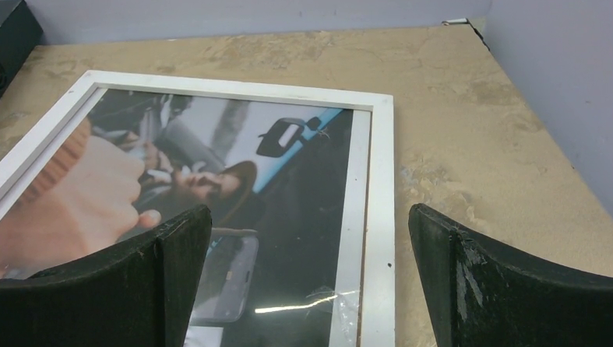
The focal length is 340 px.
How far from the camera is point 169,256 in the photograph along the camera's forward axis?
10.6cm

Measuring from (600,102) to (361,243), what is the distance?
26.4 centimetres

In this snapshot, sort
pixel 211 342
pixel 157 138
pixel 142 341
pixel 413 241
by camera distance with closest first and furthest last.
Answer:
pixel 142 341
pixel 413 241
pixel 211 342
pixel 157 138

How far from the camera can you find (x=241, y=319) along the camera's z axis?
22.1 cm

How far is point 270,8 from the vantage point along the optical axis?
0.456 metres

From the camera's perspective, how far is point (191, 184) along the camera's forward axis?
28.8 centimetres

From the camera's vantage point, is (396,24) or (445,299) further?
(396,24)

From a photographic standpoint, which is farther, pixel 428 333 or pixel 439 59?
pixel 439 59

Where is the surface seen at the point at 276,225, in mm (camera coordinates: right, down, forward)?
(-23, 40, 263)

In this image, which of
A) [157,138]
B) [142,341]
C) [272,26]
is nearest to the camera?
[142,341]

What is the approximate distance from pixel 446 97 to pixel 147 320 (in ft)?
1.172

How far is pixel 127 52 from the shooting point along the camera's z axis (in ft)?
1.420

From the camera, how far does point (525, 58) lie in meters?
0.400

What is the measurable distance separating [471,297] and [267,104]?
0.951 feet

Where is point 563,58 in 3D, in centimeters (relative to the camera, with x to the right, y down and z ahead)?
(26.8, -12.0, 34.4)

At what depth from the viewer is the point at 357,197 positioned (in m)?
0.272

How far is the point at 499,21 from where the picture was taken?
451 mm

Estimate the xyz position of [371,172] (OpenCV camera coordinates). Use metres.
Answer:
(0.054, -0.001, 0.279)

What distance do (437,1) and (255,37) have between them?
0.842 feet

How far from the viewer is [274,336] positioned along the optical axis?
21.5 centimetres

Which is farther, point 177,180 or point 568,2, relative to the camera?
point 568,2

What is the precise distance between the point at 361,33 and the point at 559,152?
276 mm

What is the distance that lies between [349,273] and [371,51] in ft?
0.978
